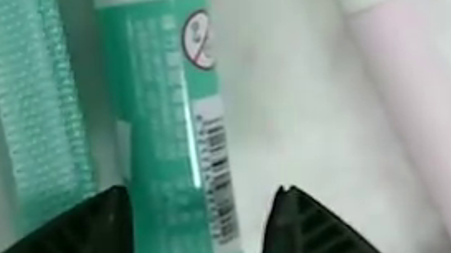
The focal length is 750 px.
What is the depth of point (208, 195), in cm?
14.0
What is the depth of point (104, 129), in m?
0.16
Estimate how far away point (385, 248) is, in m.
0.16
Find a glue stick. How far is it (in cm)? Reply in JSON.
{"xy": [164, 90], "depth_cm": 13.8}
